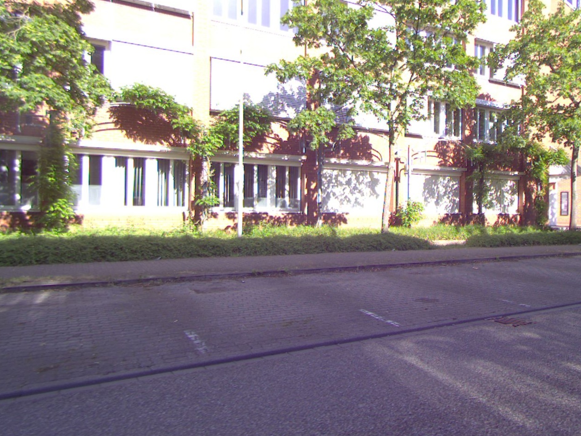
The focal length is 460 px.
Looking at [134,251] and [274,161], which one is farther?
[274,161]

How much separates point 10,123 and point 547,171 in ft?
86.0

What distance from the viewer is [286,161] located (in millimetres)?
18826

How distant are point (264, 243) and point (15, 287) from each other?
6.23 m

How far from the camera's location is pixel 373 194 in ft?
68.5

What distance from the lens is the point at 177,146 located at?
16.7m

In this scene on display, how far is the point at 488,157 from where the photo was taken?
72.8 feet

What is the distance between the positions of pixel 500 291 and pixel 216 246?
7.21 metres

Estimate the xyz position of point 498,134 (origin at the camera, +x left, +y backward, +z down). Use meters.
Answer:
(-10.12, -21.22, -3.92)

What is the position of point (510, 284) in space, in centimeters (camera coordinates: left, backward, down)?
(-426, -851, 123)

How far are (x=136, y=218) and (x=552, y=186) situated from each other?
87.0ft

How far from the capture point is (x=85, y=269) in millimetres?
9308

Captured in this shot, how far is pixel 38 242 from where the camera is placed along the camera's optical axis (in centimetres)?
1061

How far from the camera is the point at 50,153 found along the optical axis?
14.4 metres

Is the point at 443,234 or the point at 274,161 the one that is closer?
the point at 274,161

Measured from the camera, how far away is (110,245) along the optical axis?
1112 cm

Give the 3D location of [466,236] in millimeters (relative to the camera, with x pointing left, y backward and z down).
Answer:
(-6924, -17333, 710)

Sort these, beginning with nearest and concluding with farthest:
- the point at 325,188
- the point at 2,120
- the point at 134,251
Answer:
the point at 134,251 < the point at 2,120 < the point at 325,188

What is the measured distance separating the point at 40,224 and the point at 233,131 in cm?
663

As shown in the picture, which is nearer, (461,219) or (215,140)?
(215,140)

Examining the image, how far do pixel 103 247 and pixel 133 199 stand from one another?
616cm

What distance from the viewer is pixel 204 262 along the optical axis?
10.4 metres

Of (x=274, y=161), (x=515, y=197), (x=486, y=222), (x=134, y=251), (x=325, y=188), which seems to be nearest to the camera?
(x=134, y=251)
